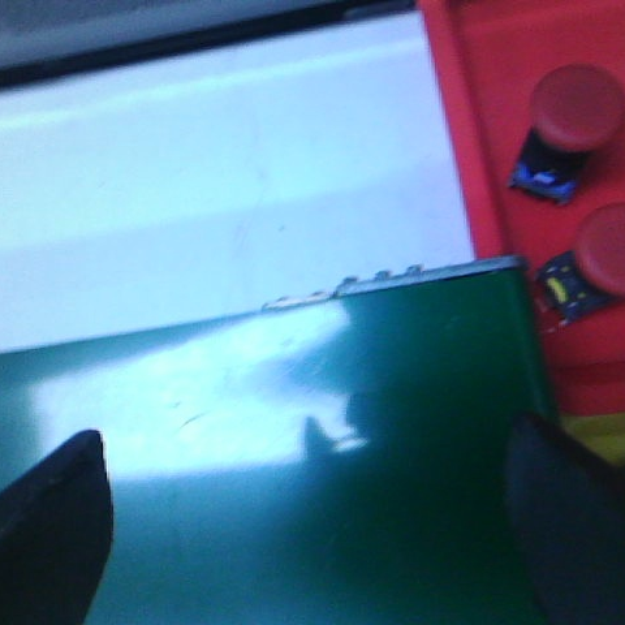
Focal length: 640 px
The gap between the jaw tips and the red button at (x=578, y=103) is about 0.215 metres.
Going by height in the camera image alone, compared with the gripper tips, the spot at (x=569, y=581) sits lower.
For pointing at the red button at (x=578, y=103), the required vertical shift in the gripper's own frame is up.
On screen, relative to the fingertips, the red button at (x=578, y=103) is higher.
